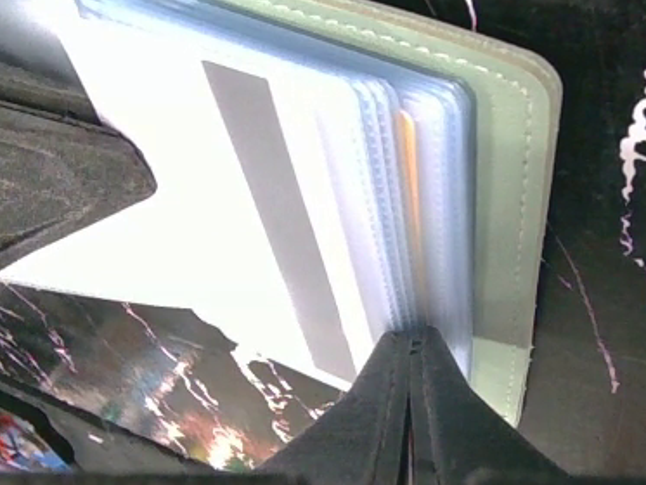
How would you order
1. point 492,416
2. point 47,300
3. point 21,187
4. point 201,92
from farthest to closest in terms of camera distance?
point 47,300 → point 21,187 → point 201,92 → point 492,416

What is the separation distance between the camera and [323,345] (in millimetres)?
162

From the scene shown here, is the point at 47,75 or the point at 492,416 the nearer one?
the point at 492,416

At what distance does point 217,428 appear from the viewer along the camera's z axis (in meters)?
0.288

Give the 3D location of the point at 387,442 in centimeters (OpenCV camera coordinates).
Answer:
(0.8, 2.3, 8.7)

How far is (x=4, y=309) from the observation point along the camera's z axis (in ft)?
1.050

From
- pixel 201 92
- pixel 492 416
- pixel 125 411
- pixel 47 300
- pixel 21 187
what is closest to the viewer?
pixel 492 416

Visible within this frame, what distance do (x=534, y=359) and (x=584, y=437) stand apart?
0.086ft

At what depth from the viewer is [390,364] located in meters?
0.118

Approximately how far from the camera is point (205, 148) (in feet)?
0.437

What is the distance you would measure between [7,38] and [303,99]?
0.068m

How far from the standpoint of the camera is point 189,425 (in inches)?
12.00

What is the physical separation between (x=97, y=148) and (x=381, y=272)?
0.183 ft

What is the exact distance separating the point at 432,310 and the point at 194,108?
5.4cm

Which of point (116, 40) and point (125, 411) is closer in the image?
point (116, 40)

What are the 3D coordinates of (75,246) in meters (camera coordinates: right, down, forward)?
(-0.062, 0.001, 0.201)

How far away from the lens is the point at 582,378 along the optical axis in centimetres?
14.5

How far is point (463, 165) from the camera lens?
110 mm

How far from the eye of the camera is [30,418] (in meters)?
0.444

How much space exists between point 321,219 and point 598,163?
4.7 cm

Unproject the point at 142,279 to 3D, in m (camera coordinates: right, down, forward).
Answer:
(-0.043, 0.009, 0.192)

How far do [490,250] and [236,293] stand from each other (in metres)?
0.063
